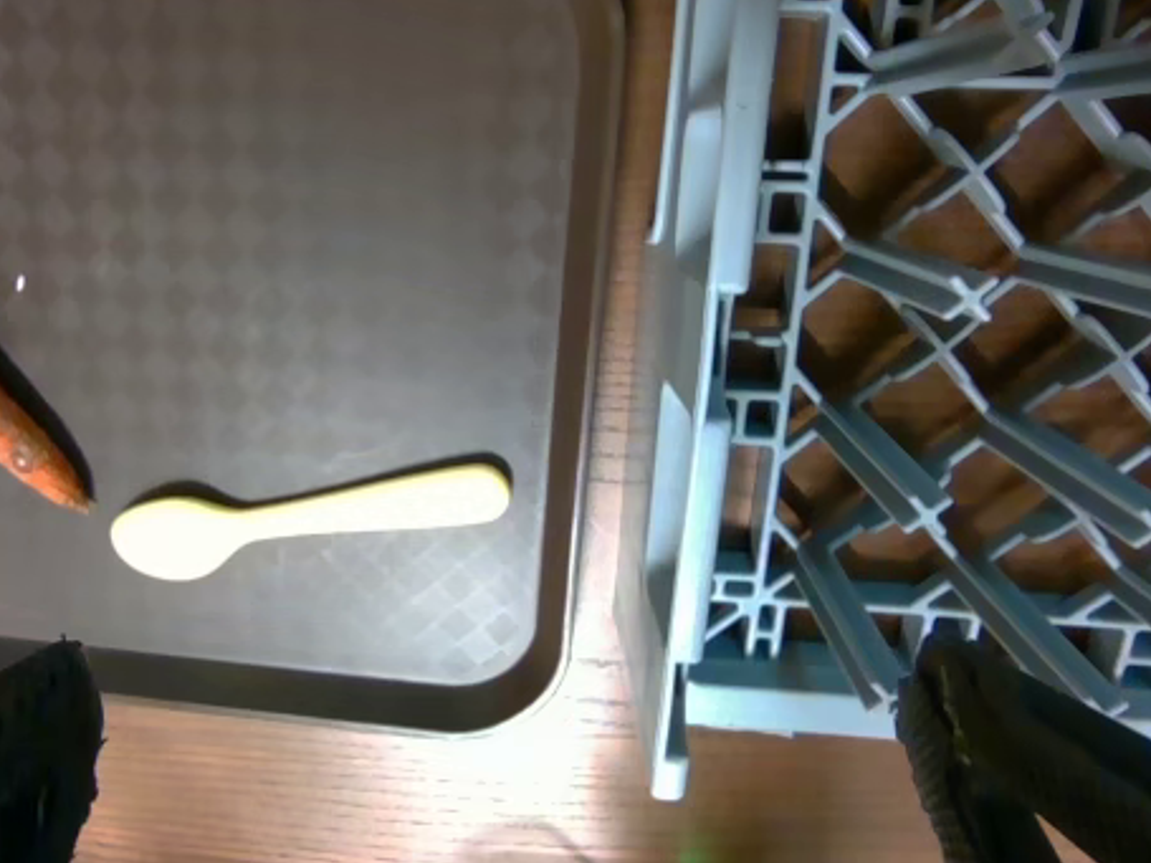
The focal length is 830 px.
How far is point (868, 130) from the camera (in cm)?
25.5
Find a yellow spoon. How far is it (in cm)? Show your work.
Pixel: (175, 535)
Edge pixels: (115, 545), (507, 501)
Size in pixels = √((507 - 115)² + (545 - 501)²) = 394 px
Actual size ≈ 15.8 cm
Distance from the camera = focal length × actual size / size in pixels = 830 × 15.8 / 394 = 33.3 cm
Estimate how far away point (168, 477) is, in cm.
31.9
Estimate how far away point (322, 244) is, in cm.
28.5
